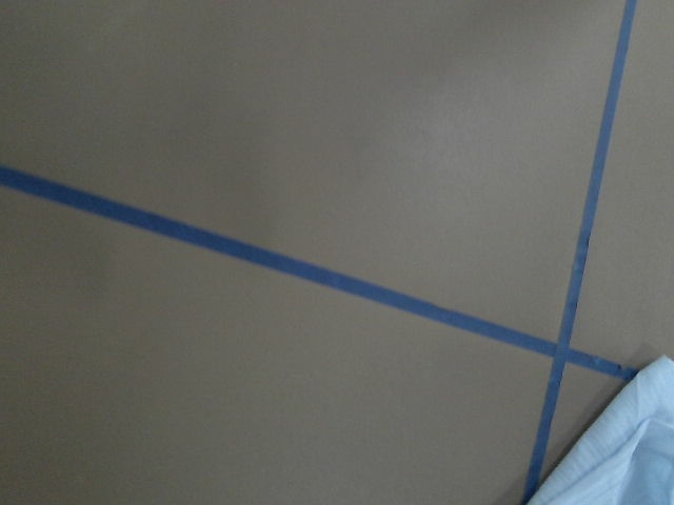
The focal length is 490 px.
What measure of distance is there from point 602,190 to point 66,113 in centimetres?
30.3

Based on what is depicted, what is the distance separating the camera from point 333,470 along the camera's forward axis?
0.25m

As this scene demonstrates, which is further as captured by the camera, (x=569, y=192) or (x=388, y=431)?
(x=569, y=192)

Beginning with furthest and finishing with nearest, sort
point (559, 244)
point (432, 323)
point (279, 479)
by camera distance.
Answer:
point (559, 244), point (432, 323), point (279, 479)

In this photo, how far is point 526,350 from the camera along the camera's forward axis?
0.28m

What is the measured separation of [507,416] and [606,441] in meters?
0.07

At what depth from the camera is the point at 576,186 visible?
0.987 ft

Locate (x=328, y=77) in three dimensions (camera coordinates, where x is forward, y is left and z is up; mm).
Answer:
(260, 5, 95)

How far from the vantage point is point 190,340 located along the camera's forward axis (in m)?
0.23

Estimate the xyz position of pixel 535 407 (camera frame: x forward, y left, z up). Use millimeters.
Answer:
(285, -115, -89)

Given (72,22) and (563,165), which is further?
(563,165)

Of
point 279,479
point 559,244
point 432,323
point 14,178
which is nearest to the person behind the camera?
point 14,178

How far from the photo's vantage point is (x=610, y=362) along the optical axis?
0.986 ft

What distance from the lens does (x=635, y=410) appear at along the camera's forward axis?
0.992 feet

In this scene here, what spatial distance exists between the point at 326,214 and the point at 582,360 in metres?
0.18

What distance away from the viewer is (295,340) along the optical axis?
0.25 metres

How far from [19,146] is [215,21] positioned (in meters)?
0.11

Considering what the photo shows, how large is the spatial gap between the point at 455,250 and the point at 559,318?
7.9cm

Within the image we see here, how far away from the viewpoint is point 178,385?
23.3 centimetres

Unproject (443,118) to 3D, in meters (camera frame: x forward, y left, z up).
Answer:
(0.278, -0.060, 0.078)

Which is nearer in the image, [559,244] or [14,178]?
[14,178]

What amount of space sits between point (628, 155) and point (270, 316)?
0.819 feet

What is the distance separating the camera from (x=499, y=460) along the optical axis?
27.7cm
